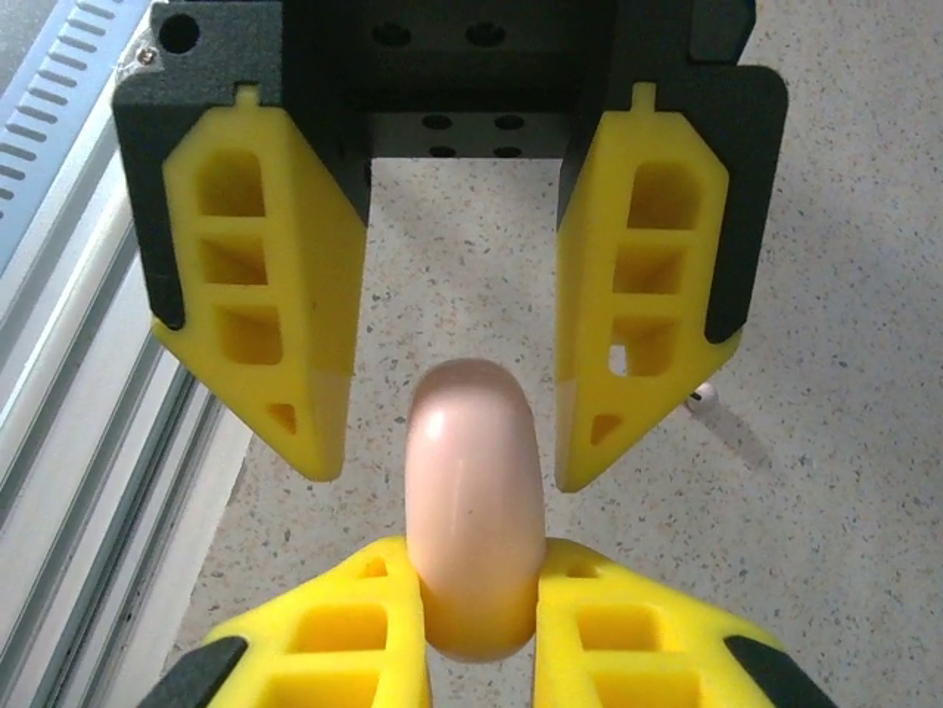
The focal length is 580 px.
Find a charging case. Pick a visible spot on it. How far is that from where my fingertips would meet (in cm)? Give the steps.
Where the fingertips would meet: pixel (482, 574), depth ≈ 9.3 cm
Charging case: pixel (469, 472), depth ≈ 7.7 cm
Ahead = object depth − fingertip depth = 7.7 − 9.3 = -1.6 cm
Right of the fingertips ≈ -0.2 cm
Down from the fingertips ≈ -2.0 cm
Distance = √(ahead² + right² + down²) = √((-1.6)² + (-0.2)² + (-2.0)²) = 2.6 cm
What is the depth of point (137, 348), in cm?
26.6
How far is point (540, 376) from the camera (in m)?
0.299
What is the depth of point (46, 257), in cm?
26.7
